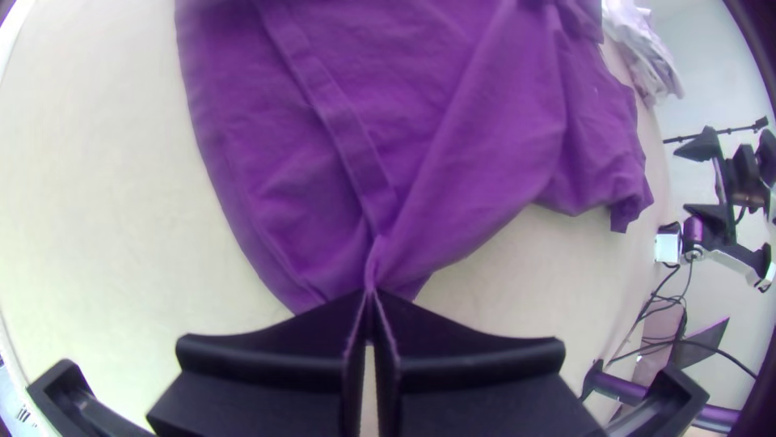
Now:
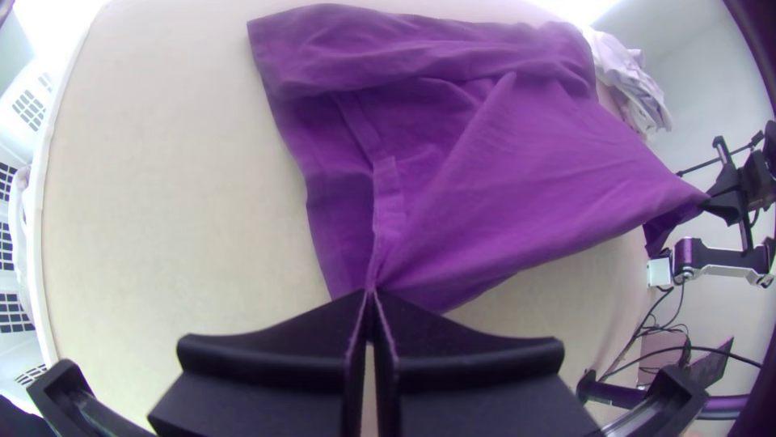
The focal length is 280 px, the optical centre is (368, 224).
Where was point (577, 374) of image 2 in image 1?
[584, 365]
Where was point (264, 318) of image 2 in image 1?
hidden
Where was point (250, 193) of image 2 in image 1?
[168, 201]
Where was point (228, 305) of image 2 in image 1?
[169, 353]
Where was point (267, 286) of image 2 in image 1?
[208, 327]
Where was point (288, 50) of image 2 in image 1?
out of view
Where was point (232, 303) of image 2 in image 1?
[173, 350]
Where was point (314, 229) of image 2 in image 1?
[259, 246]
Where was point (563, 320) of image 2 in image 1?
[578, 316]
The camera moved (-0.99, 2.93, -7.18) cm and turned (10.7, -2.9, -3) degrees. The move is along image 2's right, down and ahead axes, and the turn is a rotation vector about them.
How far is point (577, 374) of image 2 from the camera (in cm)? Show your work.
In image 1: (584, 365)
Lens distortion: too large to triangulate
Depth by eye ≈ 24.8 cm
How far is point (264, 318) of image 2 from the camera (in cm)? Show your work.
In image 1: hidden, so can't triangulate
Depth by eye ≈ 18.3 cm
